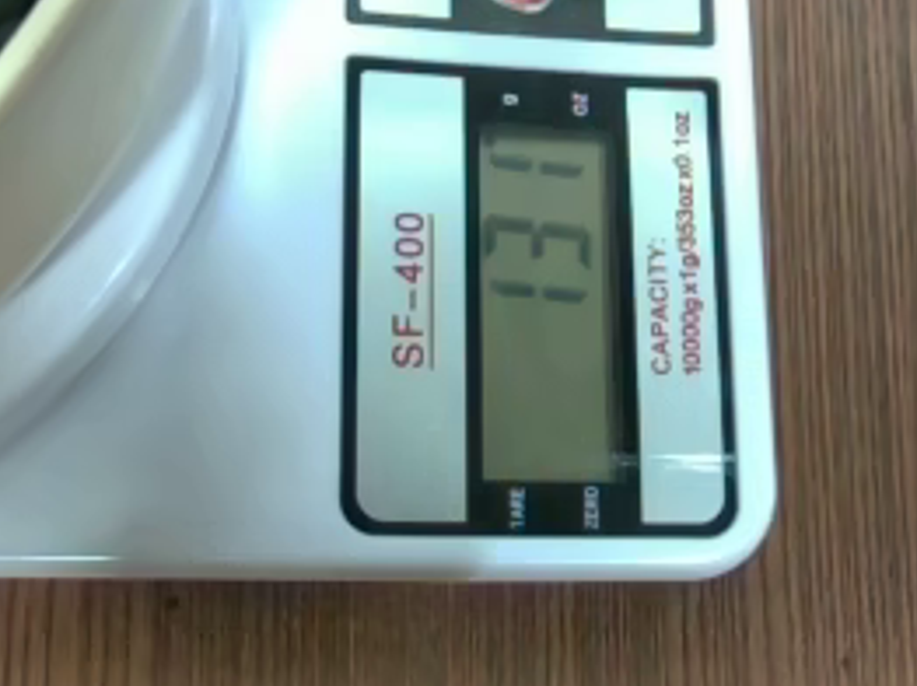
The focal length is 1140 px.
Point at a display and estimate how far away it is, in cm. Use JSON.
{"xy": [540, 169], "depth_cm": 16.4}
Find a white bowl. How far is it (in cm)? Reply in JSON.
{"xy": [36, 117], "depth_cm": 8.2}
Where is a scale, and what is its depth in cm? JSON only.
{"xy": [379, 351], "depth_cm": 15.6}
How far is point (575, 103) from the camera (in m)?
0.17
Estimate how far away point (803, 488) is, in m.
0.18
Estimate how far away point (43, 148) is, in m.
0.09
